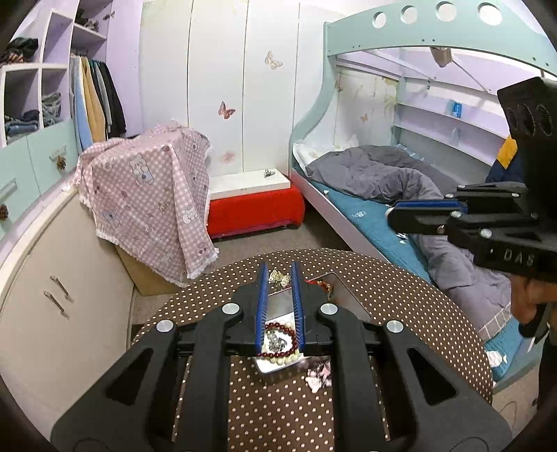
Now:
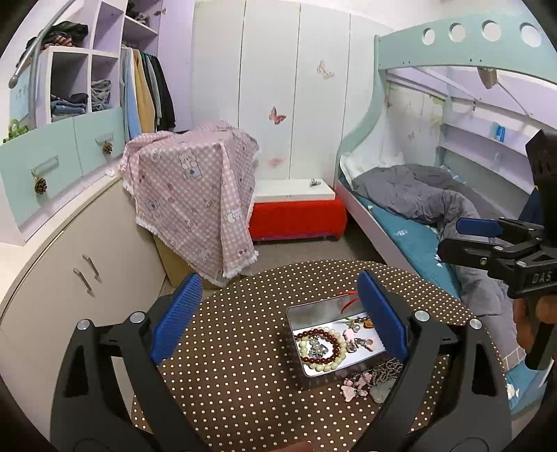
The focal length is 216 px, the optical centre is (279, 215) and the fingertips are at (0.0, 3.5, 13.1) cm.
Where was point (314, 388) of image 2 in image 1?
[278, 382]
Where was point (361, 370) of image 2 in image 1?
[323, 360]
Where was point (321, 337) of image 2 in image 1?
[278, 330]
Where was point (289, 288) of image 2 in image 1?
[248, 282]
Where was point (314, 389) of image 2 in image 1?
[279, 383]
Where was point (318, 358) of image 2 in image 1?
[277, 352]
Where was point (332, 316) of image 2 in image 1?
[287, 308]
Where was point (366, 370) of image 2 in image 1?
[327, 359]
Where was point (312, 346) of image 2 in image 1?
[270, 340]
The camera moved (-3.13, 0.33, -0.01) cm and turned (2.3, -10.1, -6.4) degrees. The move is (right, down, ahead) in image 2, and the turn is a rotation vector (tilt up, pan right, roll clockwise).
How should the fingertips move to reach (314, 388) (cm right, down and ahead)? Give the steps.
Match in image 1: (278, 382)
Lens distortion: too large to triangulate
Depth by eye ≈ 19.6 cm
Right of the camera ≈ 4.2 cm
Down from the camera ≈ 21.1 cm
From the fingertips = (right, down, depth) − fingertips = (4.2, 21.1, 19.6) − (0.0, 3.5, 13.1) = (4.2, 17.6, 6.5) cm
Between the fingers? no
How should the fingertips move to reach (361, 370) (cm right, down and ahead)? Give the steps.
Match in image 1: (323, 360)
Lens distortion: too large to triangulate
Depth by eye ≈ 19.9 cm
Right of the camera ≈ 10.1 cm
Down from the camera ≈ 19.1 cm
From the fingertips = (right, down, depth) − fingertips = (10.1, 19.1, 19.9) − (0.0, 3.5, 13.1) = (10.1, 15.6, 6.8) cm
Between the fingers? no
